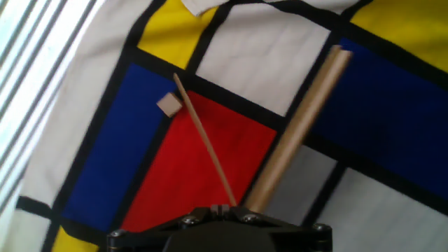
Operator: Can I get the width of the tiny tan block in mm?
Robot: 31 mm
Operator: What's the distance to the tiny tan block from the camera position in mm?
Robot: 502 mm
